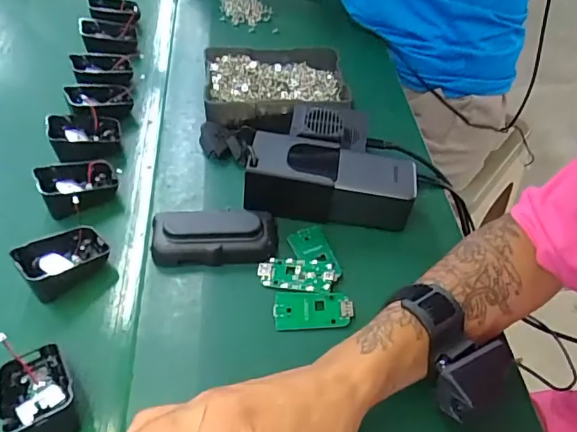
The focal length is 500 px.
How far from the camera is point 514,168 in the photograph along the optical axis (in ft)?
3.219

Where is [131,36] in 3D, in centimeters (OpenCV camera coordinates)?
(-21.0, -24.3, 68.8)

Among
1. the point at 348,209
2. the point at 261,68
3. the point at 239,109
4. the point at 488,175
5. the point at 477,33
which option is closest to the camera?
the point at 348,209

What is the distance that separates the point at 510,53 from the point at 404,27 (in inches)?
6.53

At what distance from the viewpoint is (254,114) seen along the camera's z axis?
55.0cm

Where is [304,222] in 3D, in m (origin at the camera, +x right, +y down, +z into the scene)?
(0.016, 0.007, 0.488)

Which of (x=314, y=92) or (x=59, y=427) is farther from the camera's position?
(x=314, y=92)

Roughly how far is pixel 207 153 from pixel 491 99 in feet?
1.568

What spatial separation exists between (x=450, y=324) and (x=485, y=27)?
54.3 centimetres

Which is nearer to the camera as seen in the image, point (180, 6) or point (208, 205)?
point (208, 205)

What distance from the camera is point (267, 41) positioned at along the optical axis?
0.739 meters

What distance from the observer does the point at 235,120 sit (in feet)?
1.788

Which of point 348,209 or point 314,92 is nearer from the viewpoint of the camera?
point 348,209

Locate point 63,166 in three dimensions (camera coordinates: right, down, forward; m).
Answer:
(-0.218, -0.048, 0.502)

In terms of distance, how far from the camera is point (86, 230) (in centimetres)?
45.1

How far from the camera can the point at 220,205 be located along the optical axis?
1.603ft

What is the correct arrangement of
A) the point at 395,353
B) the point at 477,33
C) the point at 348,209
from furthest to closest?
1. the point at 477,33
2. the point at 348,209
3. the point at 395,353

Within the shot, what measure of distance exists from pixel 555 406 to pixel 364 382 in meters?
0.296

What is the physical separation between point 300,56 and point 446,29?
0.239m

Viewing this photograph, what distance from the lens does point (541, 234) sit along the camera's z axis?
36.8cm

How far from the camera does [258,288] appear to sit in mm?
428

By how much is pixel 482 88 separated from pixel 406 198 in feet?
1.343

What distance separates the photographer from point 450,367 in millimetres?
310
